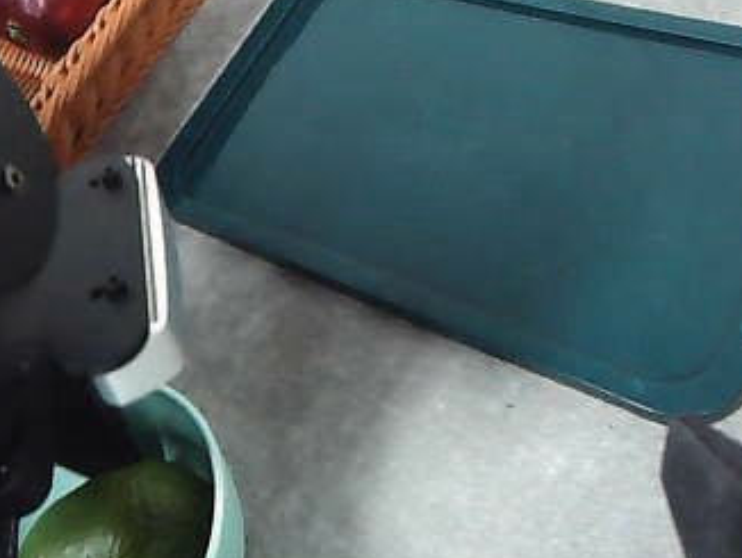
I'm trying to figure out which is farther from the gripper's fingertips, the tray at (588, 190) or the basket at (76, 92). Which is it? the basket
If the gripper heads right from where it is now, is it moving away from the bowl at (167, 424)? yes
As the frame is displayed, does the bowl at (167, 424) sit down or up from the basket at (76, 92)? down
